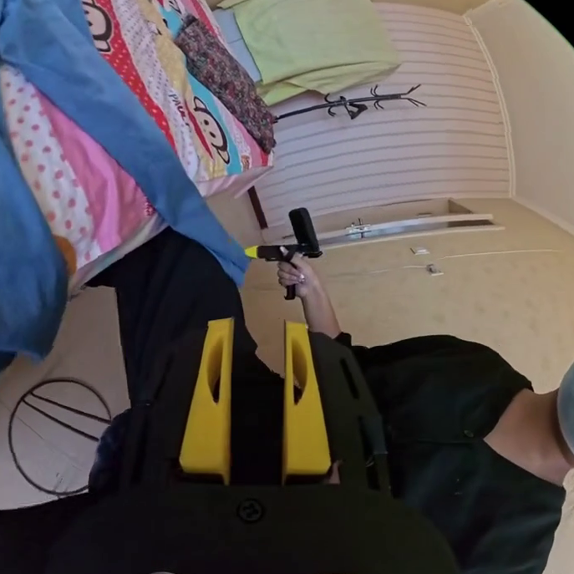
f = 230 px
Of the point at (83,334) and the point at (200,274), the one sitting further away is the point at (83,334).
Of the point at (129,320) and the point at (278,223), the one sitting further away is the point at (278,223).
Of the point at (414,171) and the point at (119,167), the one sitting further away is the point at (414,171).
